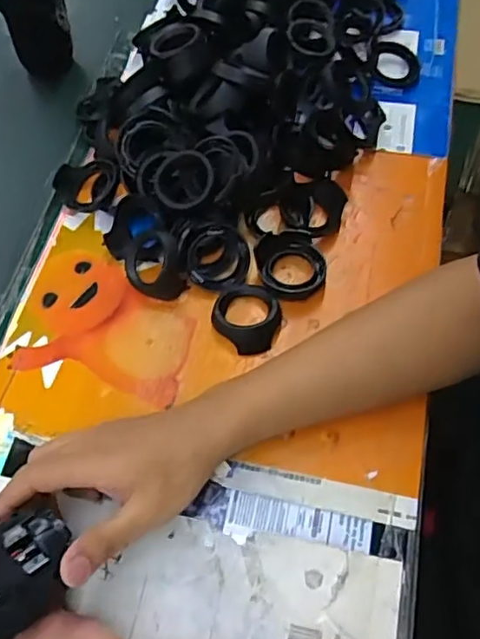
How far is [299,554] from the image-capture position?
1.453 ft

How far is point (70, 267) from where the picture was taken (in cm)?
58.3

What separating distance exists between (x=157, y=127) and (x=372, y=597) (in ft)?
1.479

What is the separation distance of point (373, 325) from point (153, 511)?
8.31 inches

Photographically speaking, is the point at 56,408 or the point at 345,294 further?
the point at 345,294

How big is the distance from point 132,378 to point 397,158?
0.355 metres

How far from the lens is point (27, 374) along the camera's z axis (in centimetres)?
52.3

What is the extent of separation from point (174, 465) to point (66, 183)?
331mm

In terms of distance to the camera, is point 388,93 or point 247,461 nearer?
point 247,461

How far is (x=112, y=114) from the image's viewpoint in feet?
2.029

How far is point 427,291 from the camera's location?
45.7cm

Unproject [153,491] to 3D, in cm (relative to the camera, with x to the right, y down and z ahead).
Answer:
(-6.1, 12.0, 42.1)

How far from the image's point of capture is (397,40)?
2.347 feet

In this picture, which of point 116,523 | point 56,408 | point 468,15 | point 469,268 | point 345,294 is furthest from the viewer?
point 468,15

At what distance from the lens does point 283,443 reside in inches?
19.05

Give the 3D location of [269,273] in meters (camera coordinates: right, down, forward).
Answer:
(0.028, -0.043, 0.559)

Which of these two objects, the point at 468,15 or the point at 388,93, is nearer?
the point at 388,93

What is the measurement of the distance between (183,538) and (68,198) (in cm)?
35.5

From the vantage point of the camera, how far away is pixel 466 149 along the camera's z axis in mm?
1151

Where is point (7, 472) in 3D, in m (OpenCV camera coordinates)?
(-0.186, 0.122, 0.483)

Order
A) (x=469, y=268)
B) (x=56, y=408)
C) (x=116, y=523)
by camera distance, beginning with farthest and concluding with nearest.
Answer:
(x=56, y=408) > (x=469, y=268) > (x=116, y=523)

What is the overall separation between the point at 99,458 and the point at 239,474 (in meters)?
0.115

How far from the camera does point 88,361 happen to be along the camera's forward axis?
52.7 centimetres
